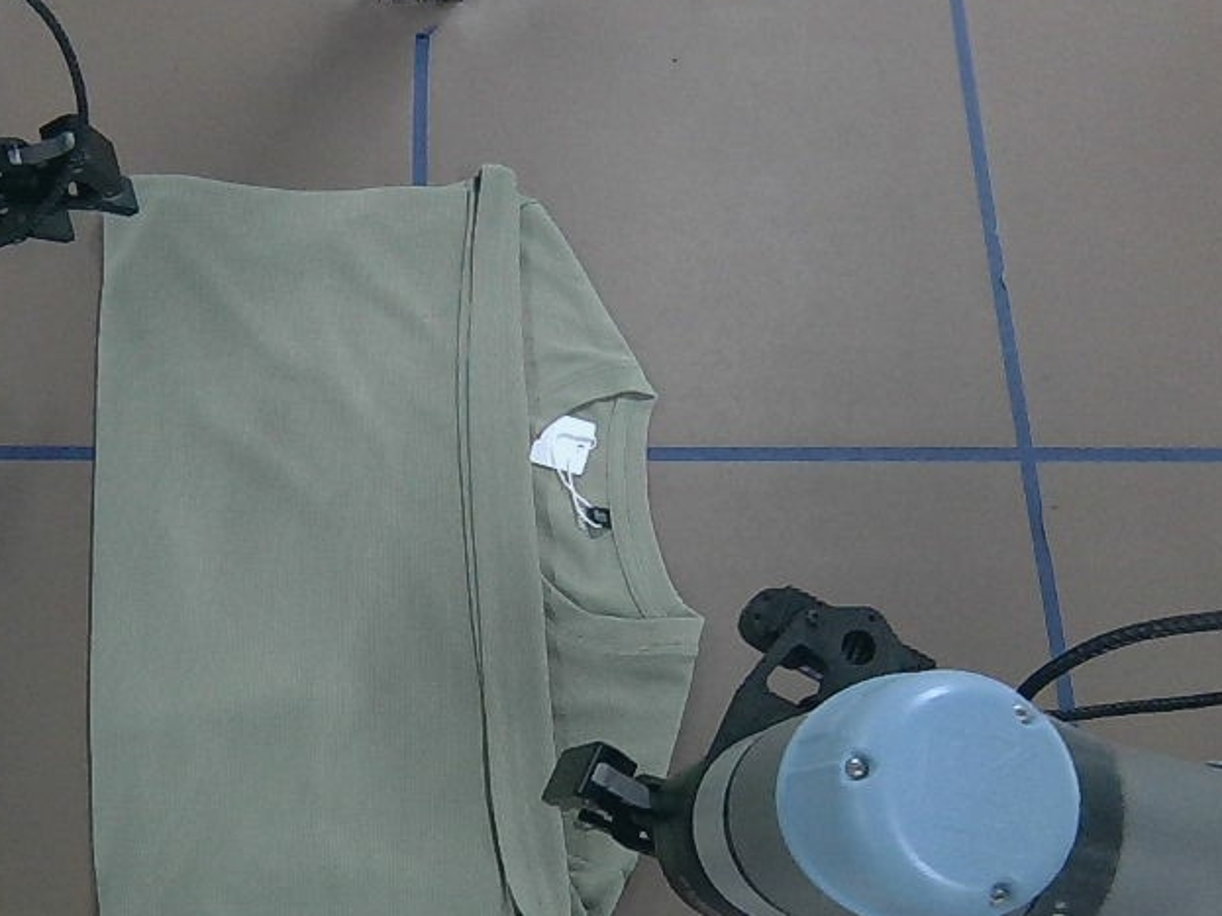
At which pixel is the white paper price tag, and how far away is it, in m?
(565, 446), 0.897 m
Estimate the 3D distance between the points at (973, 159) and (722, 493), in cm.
33.0
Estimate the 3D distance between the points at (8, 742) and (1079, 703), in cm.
65.4
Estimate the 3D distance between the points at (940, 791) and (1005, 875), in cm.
3.0
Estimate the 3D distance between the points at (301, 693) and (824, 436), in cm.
38.3
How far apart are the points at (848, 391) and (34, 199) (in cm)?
53.3
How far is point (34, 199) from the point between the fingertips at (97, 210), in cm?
10.5
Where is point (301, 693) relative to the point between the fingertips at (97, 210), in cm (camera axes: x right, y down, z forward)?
11.9, 28.5, 1.5
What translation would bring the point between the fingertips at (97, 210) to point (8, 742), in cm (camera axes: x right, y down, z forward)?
-5.8, 31.5, 1.8
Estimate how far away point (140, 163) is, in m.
0.98
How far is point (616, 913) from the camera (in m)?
0.79
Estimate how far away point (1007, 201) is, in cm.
97.7
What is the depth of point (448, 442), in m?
0.90
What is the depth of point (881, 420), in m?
0.91
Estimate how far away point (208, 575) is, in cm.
85.7
